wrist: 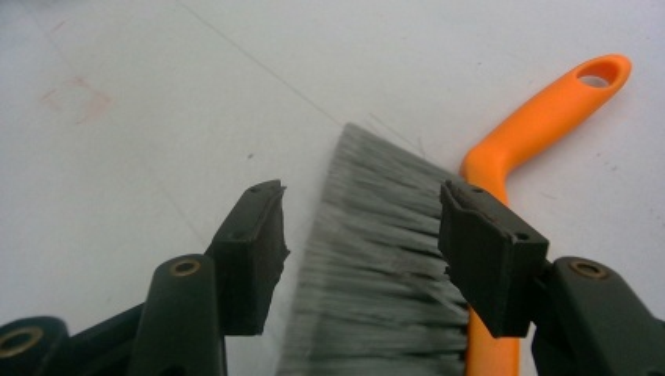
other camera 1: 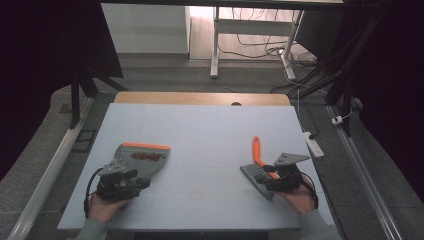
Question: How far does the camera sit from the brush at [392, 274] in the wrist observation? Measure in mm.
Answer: 144 millimetres

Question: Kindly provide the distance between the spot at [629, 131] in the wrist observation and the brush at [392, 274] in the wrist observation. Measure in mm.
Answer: 142 millimetres

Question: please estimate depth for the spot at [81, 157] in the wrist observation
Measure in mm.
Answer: 191 millimetres

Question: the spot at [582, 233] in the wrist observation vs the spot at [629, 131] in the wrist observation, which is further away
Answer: the spot at [629, 131] in the wrist observation

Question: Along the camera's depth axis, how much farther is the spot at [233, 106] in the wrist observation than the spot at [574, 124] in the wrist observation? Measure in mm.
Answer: 36 millimetres

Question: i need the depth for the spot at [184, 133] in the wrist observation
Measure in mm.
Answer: 193 millimetres

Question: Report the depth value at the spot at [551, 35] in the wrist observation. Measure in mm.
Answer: 211 millimetres

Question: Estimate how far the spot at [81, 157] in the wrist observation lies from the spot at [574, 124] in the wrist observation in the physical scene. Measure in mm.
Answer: 262 millimetres

